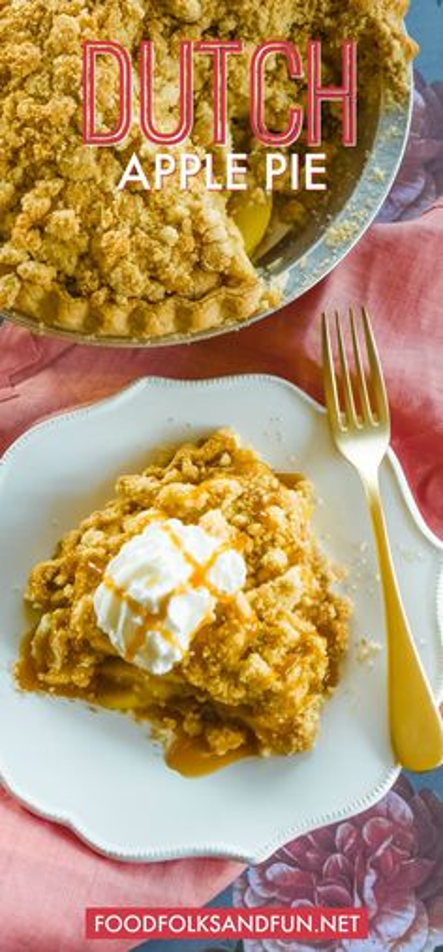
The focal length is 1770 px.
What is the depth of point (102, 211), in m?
0.68
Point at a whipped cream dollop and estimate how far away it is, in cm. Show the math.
Position in the image: (166, 592)
Edges: (115, 646), (213, 537)
Size in the image = sqrt((213 - 115)^2 + (646 - 537)^2) = 147 px
Real size ≈ 5.6 cm
Distance = focal length * real size / size in the image = 1770 * 5.6 / 147 = 67.4 cm
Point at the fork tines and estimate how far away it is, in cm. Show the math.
Position in the image: (353, 376)
Edges: (350, 308), (361, 427)
Size in the image = sqrt((361 - 350)^2 + (427 - 308)^2) = 120 px
Real size ≈ 5.0 cm
Distance = focal length * real size / size in the image = 1770 * 5.0 / 120 = 73.8 cm
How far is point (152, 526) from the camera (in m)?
0.70
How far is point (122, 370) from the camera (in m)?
0.77
